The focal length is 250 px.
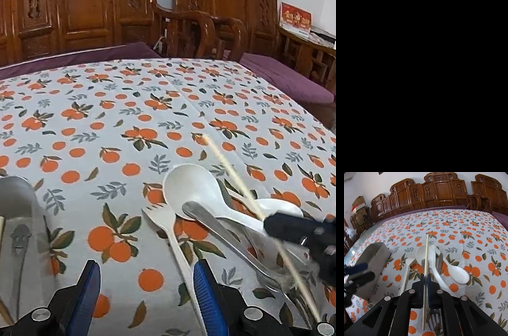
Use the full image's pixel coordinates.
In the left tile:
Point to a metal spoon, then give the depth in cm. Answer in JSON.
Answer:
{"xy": [19, 244], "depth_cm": 19.6}

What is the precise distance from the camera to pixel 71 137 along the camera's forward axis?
0.332 metres

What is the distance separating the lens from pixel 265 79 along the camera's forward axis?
0.919 metres

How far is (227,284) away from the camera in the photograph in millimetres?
196

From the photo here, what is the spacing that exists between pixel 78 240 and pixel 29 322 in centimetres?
15.8

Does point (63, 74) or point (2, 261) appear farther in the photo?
point (63, 74)

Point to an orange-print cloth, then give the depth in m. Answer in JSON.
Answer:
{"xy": [106, 120], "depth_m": 0.371}

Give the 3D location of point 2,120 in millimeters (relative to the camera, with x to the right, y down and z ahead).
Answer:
(-280, -92, 362)

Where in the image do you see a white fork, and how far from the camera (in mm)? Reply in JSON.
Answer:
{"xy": [169, 227], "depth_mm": 231}

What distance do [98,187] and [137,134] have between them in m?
0.114

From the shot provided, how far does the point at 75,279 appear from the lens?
0.600 feet

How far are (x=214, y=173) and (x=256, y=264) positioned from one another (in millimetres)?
126

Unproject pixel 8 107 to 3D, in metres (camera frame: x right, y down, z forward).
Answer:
(-0.295, -0.125, 0.399)

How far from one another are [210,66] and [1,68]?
3.061ft

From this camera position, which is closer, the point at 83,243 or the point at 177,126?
the point at 83,243

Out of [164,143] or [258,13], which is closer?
[164,143]

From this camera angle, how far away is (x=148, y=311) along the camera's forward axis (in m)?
0.171

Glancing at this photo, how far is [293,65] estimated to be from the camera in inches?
51.62

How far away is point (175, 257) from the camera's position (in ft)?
0.687

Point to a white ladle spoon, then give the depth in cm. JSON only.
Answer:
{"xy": [189, 186], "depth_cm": 25.6}

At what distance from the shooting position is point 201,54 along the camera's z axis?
774 mm
